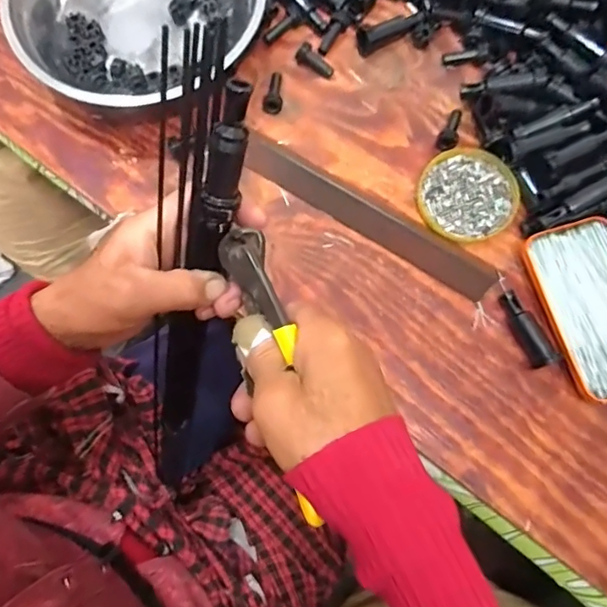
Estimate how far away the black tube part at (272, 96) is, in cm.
46.4
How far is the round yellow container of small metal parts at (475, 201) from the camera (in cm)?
44.4
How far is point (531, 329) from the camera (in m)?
0.398
